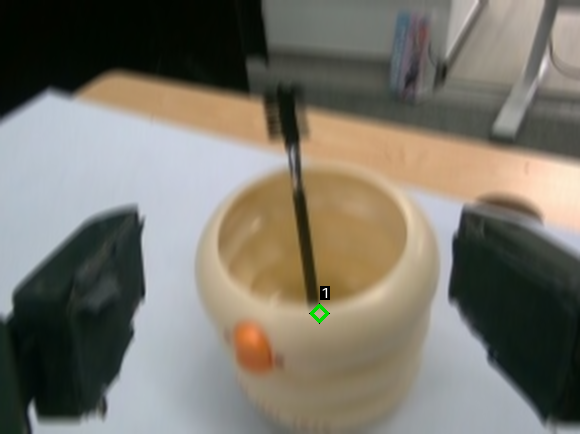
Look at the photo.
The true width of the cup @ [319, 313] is nine centimetres.
